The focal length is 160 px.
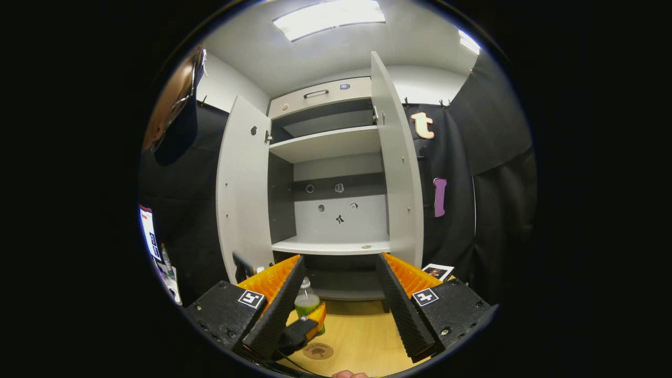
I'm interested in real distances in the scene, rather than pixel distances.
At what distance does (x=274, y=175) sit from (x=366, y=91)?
0.60 metres

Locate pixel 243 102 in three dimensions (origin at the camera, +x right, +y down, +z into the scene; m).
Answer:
(-0.356, -0.433, 0.389)

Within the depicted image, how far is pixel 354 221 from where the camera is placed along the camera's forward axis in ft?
2.56

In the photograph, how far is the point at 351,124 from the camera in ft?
2.45

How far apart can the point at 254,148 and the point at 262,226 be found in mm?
342

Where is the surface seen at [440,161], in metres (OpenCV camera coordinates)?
(0.654, -0.286, 0.797)

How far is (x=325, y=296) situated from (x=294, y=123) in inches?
35.74

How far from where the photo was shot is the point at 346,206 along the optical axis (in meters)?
0.80

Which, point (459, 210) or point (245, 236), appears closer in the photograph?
point (245, 236)

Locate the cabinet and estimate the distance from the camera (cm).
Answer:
(331, 144), 63.4 cm

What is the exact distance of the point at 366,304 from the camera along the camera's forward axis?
471 millimetres

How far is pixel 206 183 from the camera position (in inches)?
24.91

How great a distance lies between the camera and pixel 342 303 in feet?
1.67

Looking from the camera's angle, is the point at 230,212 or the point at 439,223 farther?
the point at 439,223

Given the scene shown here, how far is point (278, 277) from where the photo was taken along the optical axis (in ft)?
0.34

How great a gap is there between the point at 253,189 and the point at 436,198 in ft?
3.12

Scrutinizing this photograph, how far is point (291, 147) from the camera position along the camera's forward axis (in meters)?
0.62

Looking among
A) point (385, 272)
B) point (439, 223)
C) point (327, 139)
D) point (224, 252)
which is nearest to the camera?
point (385, 272)
